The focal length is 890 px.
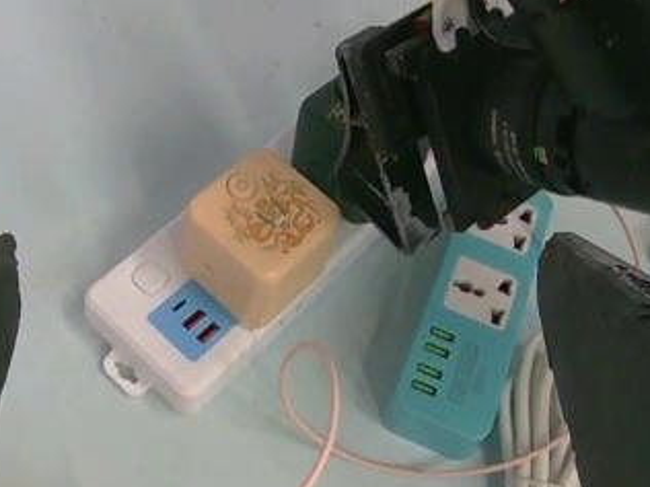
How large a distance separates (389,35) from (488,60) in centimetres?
4.0

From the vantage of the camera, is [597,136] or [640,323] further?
[597,136]

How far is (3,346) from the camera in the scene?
0.140 m

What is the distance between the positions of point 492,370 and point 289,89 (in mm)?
223

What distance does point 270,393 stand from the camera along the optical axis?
458mm

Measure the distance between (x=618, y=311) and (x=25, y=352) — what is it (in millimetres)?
383

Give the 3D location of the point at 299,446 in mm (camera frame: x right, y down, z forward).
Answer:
(-13, 99, 446)

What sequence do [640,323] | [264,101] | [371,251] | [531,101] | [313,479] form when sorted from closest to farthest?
[640,323] < [531,101] < [313,479] < [371,251] < [264,101]

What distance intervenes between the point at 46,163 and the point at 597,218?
331 mm

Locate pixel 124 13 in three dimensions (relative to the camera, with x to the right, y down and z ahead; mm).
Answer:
(-134, -154, 574)

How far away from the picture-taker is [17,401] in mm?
434

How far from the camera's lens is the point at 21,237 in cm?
47.9

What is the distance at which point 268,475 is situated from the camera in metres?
0.437

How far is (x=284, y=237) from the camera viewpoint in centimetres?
40.3

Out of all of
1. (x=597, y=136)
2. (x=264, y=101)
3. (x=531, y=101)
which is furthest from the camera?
(x=264, y=101)

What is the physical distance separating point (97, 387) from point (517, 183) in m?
0.227

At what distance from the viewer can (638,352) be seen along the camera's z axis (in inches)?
4.37

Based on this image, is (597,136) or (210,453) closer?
(597,136)

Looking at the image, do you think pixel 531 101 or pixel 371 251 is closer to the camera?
pixel 531 101

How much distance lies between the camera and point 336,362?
47.2cm

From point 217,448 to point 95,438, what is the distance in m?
0.058

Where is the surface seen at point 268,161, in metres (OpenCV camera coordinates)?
(-0.027, -0.040, 0.422)

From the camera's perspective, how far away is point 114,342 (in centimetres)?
43.8
